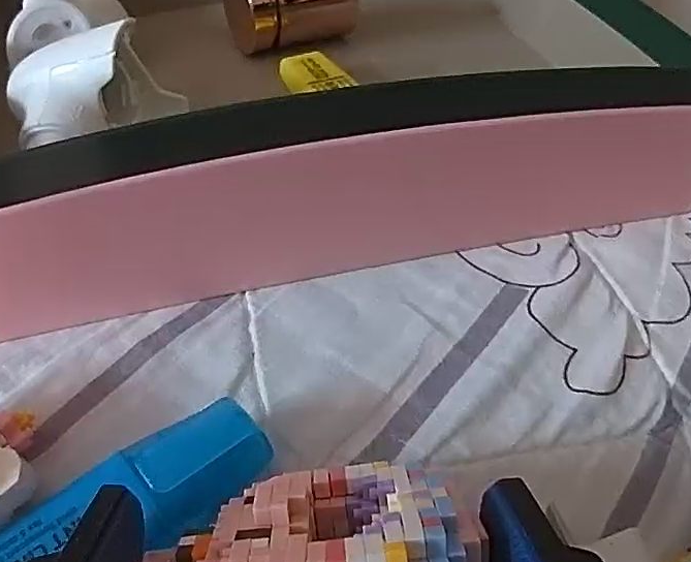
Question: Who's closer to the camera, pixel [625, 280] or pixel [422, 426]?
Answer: Pixel [422, 426].

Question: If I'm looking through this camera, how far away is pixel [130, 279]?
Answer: 16.8 cm.

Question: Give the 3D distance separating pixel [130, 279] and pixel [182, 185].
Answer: 3.3 cm.

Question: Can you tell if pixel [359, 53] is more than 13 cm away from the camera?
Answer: Yes.

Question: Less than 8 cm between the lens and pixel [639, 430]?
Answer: No.

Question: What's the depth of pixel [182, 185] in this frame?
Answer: 15.3 cm.

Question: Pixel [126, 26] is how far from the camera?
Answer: 18.7 cm.

